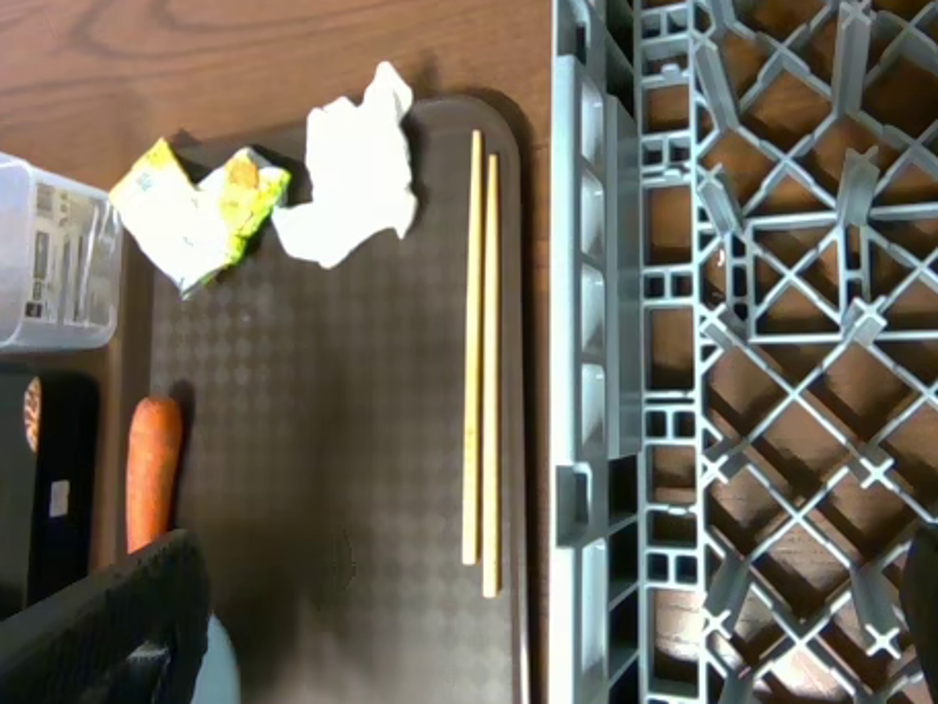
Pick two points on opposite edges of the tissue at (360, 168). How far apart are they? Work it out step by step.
True size ≈ 12.1 cm
Edges: (325, 266), (395, 72)
Apparent size = sqrt((395 - 325)^2 + (266 - 72)^2) = 206 px
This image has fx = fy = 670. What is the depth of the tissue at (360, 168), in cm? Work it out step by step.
Distance from the camera = focal length * true size / apparent size = 670 * 12.1 / 206 = 39.4 cm
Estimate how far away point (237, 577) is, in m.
0.41
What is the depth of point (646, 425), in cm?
31.9
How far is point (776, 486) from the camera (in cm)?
30.0
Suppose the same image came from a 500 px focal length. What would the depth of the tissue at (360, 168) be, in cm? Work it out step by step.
Distance from the camera = focal length * true size / apparent size = 500 * 12.1 / 206 = 29.4 cm
